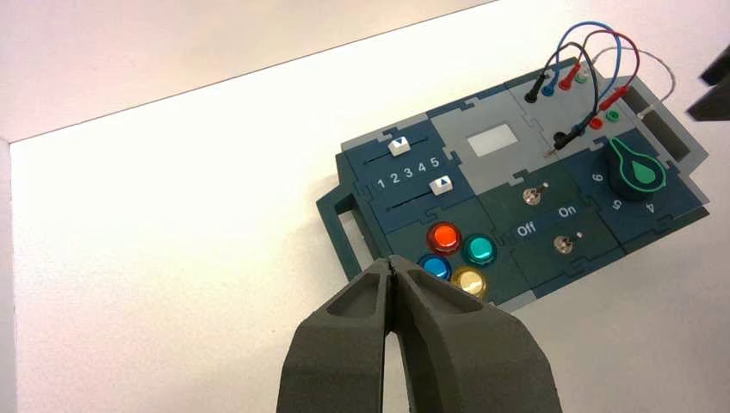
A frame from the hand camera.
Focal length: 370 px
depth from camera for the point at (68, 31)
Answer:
0.388 m.
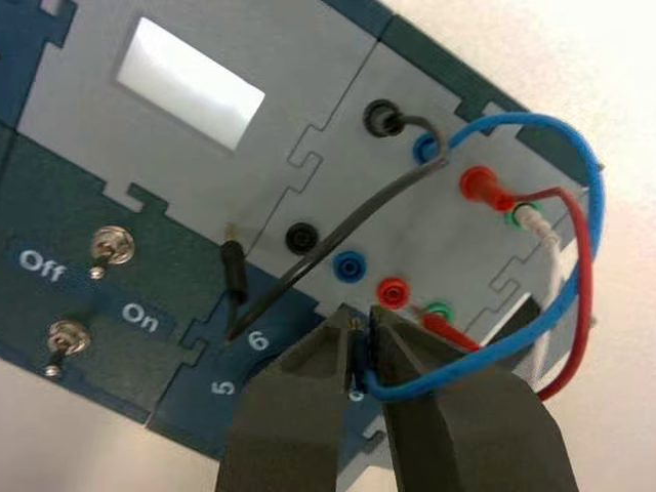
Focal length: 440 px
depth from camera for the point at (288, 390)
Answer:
0.080 m.
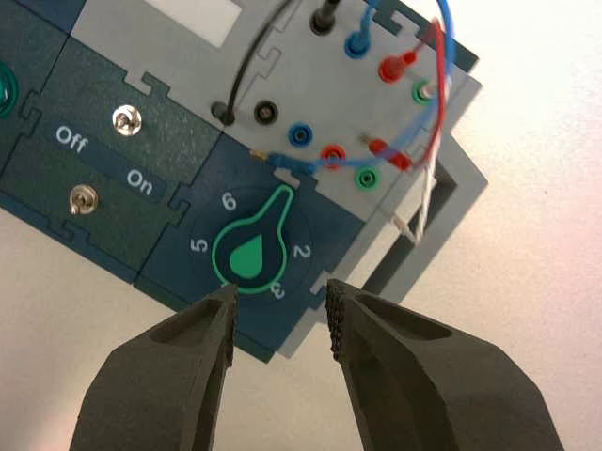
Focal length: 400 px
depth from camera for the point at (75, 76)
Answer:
0.210 m.
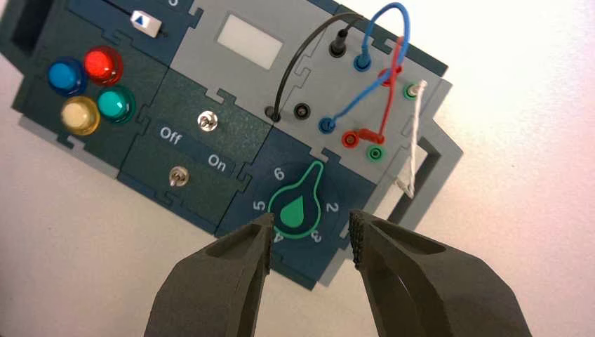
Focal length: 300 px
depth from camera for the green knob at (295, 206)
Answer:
0.232 m.
